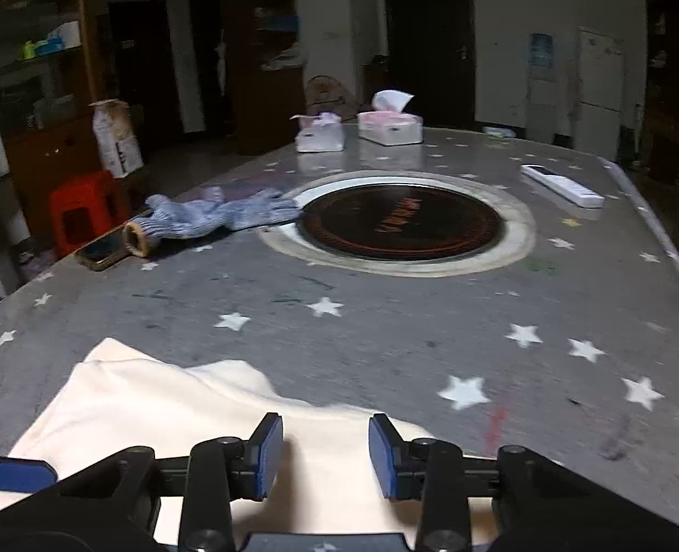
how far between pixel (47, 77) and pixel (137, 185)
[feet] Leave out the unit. 3.0
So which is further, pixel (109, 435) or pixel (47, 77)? pixel (47, 77)
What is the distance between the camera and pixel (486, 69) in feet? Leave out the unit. 13.3
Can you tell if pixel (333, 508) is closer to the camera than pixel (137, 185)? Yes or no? yes
